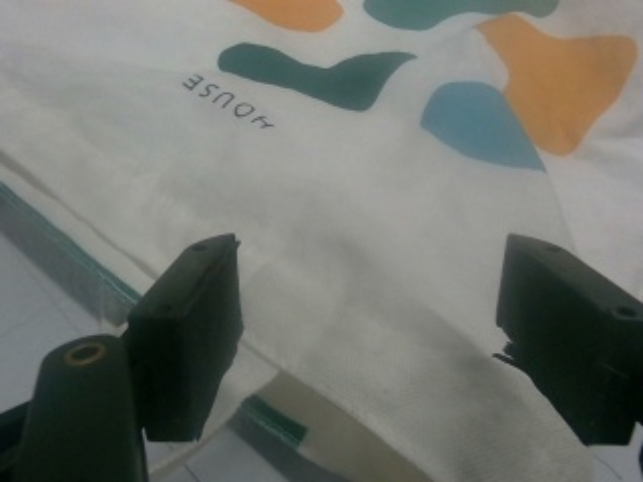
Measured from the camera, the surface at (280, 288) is 13.8 cm away.
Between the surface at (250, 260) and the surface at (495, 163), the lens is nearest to the surface at (250, 260).
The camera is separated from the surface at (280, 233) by 15.3 cm.
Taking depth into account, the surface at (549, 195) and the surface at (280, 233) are 11.4 cm apart.
